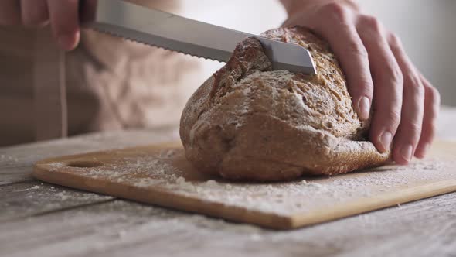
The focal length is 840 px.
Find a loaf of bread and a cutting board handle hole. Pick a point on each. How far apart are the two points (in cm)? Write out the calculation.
Loaf of bread: pixel (276, 118), depth: about 57.1 cm
Cutting board handle hole: pixel (84, 164), depth: about 64.4 cm
Gap in the image plane: about 14.6 cm
Depth gap = 64.4 - 57.1 = 7.3 cm
Total distance = sqrt(gap in the image plane^2 + depth gap^2) = sqrt(14.6^2 + 7.3^2) = 16.3 cm
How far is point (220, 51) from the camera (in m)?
0.627
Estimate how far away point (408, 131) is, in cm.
65.4
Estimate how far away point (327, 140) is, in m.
0.581
